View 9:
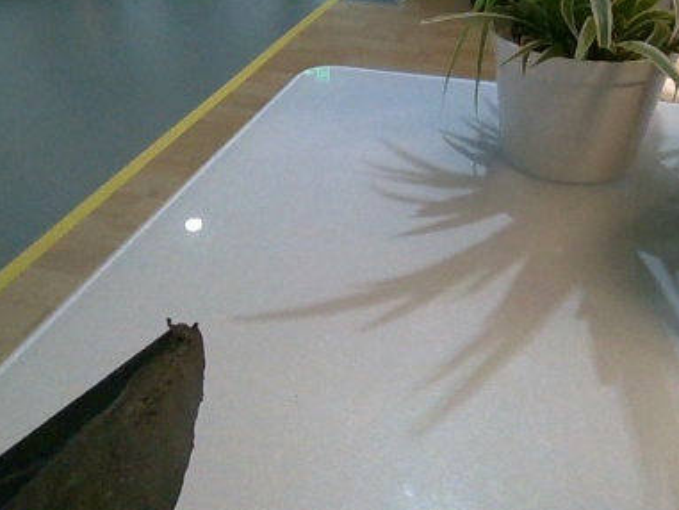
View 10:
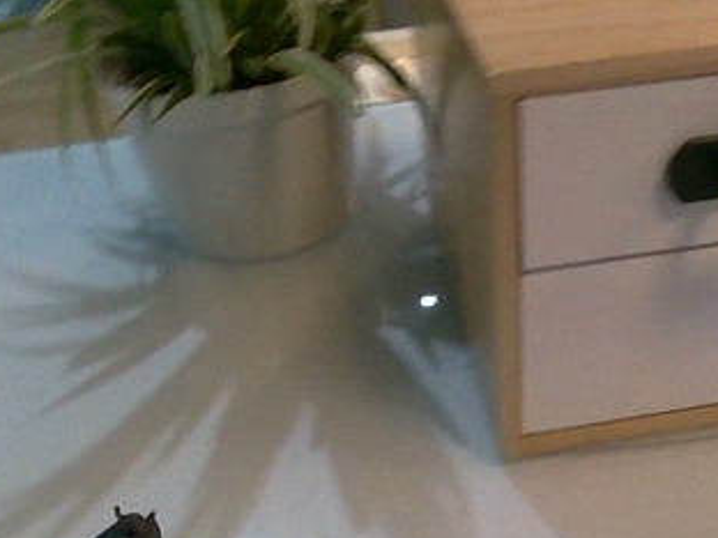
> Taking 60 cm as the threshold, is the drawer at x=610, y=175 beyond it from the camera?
No
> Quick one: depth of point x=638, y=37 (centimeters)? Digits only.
36.4
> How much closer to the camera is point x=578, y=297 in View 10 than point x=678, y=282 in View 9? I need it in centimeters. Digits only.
13.1
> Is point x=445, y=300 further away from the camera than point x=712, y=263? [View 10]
Yes
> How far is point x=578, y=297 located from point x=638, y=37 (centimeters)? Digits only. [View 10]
11.5
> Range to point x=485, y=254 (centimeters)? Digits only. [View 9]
59.0
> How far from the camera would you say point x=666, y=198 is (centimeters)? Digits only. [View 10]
38.6
